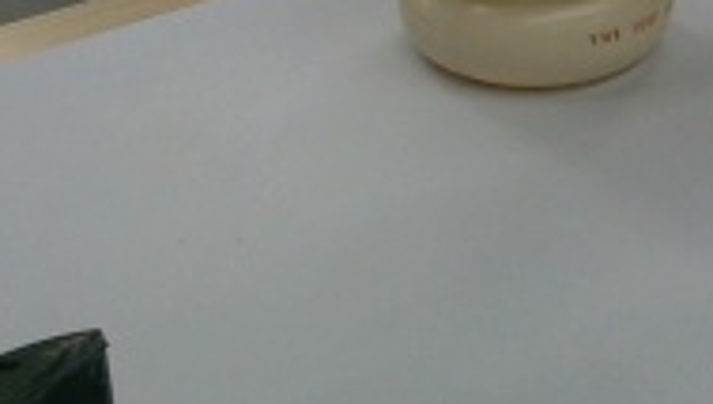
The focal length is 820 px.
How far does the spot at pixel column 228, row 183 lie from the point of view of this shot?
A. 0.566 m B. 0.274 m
B.
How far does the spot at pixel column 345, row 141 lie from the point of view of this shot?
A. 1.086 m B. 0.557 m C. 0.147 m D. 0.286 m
D.
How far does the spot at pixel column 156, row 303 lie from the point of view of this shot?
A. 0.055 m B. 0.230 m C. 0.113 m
B.
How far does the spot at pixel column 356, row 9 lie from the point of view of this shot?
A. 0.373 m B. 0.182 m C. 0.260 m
A.
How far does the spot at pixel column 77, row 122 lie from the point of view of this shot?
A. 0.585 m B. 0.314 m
B.
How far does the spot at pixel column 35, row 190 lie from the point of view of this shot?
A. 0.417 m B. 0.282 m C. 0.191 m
B.
